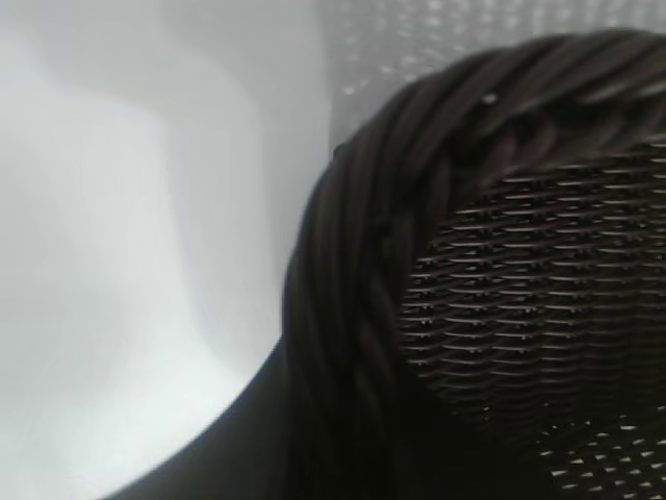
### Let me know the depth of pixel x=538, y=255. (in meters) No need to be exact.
0.21

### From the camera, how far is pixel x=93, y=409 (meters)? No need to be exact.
0.21

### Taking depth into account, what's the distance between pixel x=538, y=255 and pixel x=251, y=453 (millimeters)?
165

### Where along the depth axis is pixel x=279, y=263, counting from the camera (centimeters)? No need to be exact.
21

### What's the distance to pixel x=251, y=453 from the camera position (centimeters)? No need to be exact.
7

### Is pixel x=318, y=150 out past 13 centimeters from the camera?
Yes

